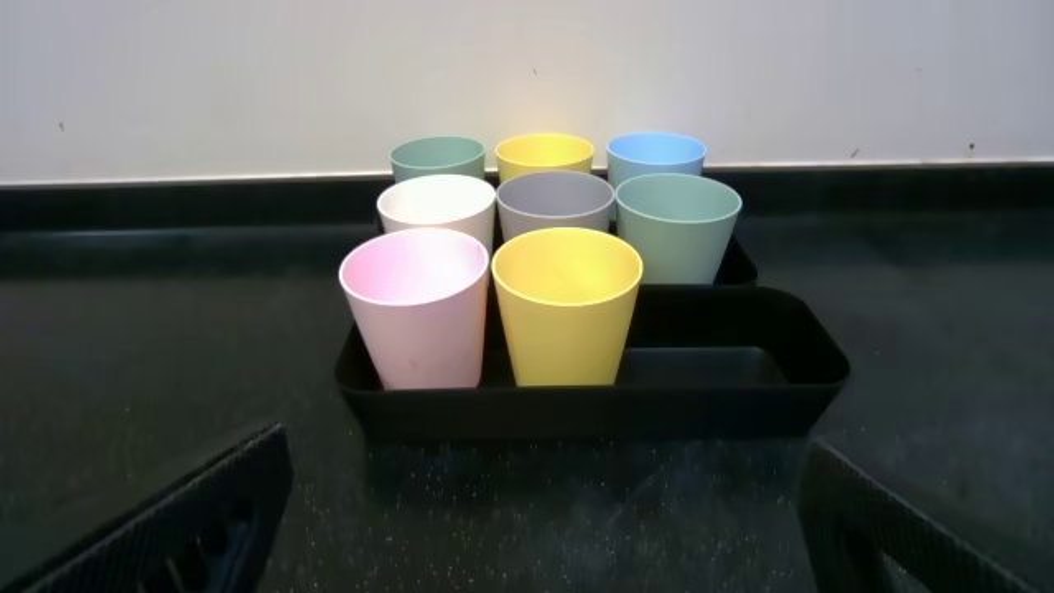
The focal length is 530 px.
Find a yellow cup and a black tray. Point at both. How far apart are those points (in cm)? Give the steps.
Yellow cup: at (568, 270), depth ≈ 34.5 cm
Black tray: at (733, 371), depth ≈ 34.7 cm
Gap across the image ≈ 12.6 cm
Depth gap = 34.7 - 34.5 = 0.2 cm
Straight-line distance = √(gap across the image² + depth gap²) = √(12.6² + 0.2²) = 12.6 cm
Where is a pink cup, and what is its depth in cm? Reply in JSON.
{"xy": [437, 261], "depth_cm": 33.4}
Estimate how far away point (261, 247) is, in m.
0.52
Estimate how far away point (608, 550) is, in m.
0.25
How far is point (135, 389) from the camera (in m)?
0.36
